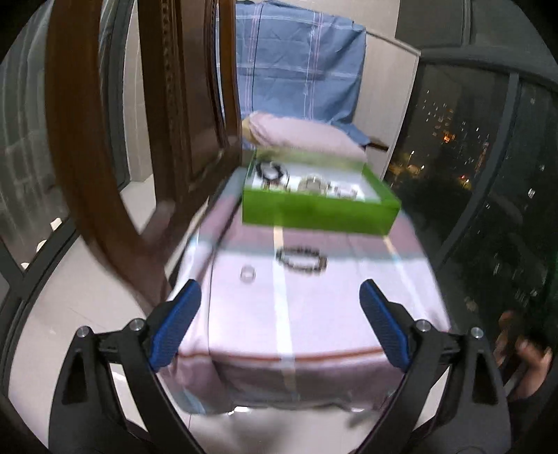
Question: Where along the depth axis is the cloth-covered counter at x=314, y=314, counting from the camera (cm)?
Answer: 23.9 centimetres.

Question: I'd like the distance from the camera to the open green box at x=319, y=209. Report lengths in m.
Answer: 0.341 metres.

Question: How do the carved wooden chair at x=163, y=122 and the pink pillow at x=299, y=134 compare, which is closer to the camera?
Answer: The carved wooden chair.

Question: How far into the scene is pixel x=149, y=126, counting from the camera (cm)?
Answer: 17.7 centimetres.

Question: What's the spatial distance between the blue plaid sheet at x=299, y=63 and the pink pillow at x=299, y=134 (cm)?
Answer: 66.3 centimetres.

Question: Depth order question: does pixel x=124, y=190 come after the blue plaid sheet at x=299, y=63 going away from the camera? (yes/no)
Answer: Yes.

